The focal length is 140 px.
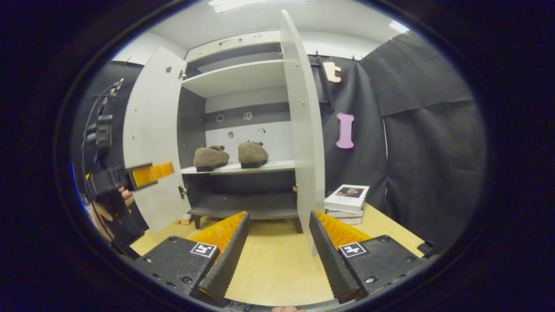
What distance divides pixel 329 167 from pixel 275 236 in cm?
68.1

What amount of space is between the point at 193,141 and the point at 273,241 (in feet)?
2.062

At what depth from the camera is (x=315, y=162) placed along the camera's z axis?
0.195m

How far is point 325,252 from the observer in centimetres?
7.8

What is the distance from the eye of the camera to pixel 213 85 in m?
0.549

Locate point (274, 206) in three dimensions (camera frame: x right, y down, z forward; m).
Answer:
(-0.019, 0.217, 0.531)

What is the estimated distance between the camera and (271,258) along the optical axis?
346 millimetres

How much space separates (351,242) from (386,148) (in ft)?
3.764

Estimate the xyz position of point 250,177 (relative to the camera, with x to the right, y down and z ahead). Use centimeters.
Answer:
(-15.5, 11.1, 74.2)

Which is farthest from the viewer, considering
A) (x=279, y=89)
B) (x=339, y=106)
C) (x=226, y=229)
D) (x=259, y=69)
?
(x=339, y=106)

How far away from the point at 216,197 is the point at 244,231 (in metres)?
0.627

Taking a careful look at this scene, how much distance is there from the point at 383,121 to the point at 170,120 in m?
1.365

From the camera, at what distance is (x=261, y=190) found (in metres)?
0.740

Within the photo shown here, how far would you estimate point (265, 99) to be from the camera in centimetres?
69.0

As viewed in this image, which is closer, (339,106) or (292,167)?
(292,167)

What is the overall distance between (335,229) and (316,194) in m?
0.098

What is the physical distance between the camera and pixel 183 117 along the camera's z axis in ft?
1.649

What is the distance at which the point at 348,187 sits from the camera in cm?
71.5

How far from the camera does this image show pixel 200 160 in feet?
1.269

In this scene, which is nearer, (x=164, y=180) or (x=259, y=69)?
(x=164, y=180)

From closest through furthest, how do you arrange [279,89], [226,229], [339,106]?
[226,229], [279,89], [339,106]

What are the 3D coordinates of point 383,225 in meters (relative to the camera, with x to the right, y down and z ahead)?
(0.468, 0.332, 0.414)

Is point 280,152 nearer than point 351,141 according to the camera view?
Yes
